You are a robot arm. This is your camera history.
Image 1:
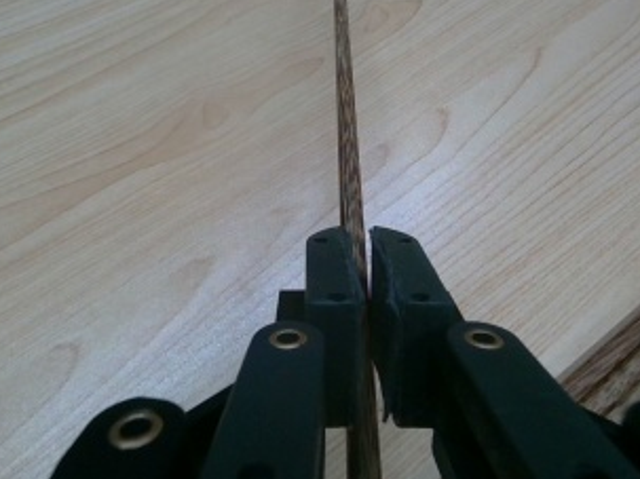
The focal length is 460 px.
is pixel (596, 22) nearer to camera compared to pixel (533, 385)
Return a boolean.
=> False
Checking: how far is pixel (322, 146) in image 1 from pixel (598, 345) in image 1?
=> About 120 mm.
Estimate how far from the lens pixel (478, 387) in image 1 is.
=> About 62 mm.
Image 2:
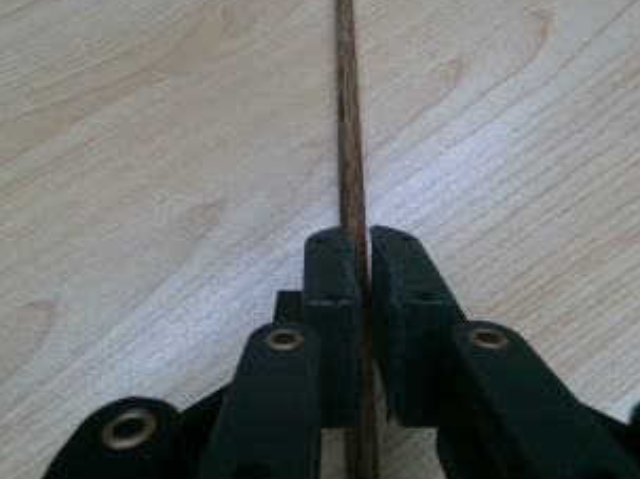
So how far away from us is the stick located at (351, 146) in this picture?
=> About 129 mm.
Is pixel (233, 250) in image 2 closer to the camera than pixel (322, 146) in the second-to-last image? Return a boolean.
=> True
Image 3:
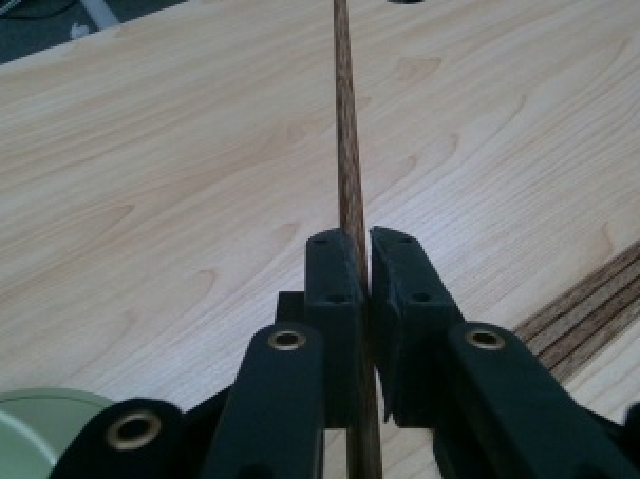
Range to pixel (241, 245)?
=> About 236 mm.
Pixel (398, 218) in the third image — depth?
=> About 247 mm.
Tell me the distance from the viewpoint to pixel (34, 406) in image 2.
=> About 107 mm.
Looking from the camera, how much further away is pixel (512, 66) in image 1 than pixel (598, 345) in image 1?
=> About 63 mm.
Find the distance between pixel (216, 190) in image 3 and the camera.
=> About 256 mm.
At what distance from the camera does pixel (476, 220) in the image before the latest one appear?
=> About 119 mm.
